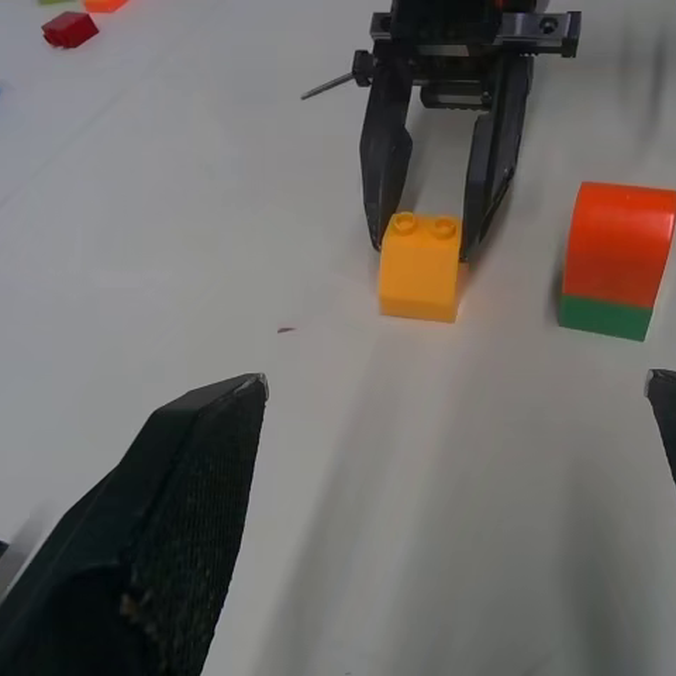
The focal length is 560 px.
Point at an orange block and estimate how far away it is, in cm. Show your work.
Pixel: (420, 245)
Edges: (416, 317), (423, 215)
Size in pixels = sqrt((423 - 416)^2 + (317 - 215)^2) = 102 px
Actual size ≈ 4.0 cm
Distance from the camera = focal length * actual size / size in pixels = 560 * 4.0 / 102 = 22.0 cm
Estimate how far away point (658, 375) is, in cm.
10.0
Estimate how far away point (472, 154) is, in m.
0.220
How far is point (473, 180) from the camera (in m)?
0.219
